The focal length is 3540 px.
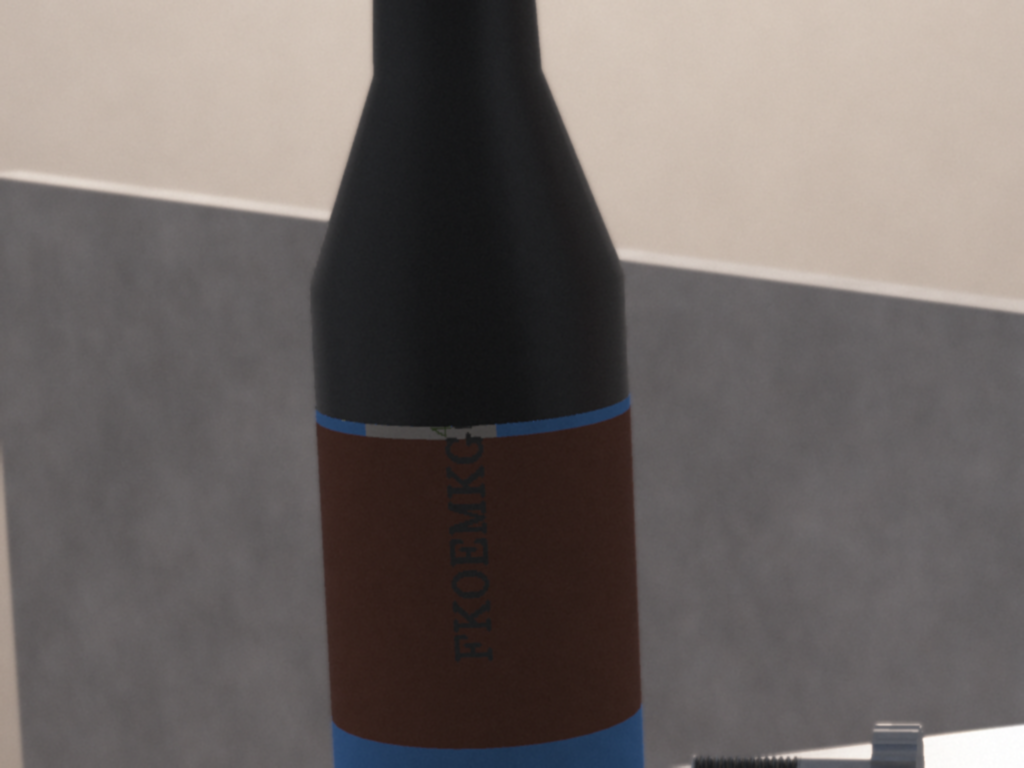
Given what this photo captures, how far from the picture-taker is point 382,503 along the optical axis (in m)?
0.65

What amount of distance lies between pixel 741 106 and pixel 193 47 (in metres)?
0.56

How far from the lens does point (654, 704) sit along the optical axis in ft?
4.41

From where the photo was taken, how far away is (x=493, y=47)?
64.9 cm

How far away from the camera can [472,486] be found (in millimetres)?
646

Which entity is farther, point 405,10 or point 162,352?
point 162,352

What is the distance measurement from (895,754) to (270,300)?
80.2 cm

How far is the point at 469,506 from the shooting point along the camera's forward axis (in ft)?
2.12

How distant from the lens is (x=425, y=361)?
2.110 feet

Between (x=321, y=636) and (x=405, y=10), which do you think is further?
(x=321, y=636)

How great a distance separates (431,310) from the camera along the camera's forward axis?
64.1cm

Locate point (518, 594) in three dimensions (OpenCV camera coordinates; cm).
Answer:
(0.1, 3.9, 65.0)

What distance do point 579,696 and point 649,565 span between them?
0.68 m

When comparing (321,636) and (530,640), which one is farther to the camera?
(321,636)

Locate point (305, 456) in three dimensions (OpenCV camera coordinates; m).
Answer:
(-0.089, 0.031, 1.529)

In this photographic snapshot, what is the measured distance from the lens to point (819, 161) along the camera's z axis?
3630mm

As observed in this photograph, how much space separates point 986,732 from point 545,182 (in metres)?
0.26

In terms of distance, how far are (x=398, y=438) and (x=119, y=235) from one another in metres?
1.01

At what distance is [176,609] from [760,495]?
44.6 centimetres

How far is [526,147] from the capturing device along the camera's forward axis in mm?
649

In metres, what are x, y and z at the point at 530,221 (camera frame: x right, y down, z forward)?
(0.003, -0.030, 0.646)
